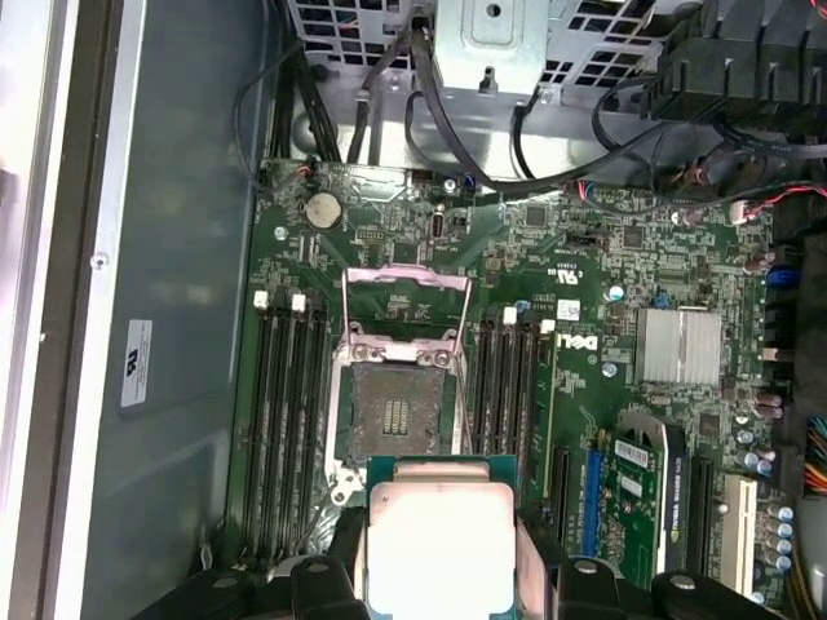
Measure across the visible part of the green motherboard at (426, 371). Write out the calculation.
Real size ≈ 29.8 cm
Edges: (239, 360), (753, 392)
Size in the image = sqrt((753 - 239)^2 + (392 - 360)^2) = 515 px
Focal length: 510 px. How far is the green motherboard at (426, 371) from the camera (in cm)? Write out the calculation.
Depth = focal length * real size / size in the image = 510 * 29.8 / 515 = 29.5 cm
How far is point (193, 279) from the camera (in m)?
0.22
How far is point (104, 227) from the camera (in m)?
0.14
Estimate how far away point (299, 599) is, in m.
0.10
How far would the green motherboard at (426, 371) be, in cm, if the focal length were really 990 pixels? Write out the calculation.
Depth = focal length * real size / size in the image = 990 * 29.8 / 515 = 57.3 cm
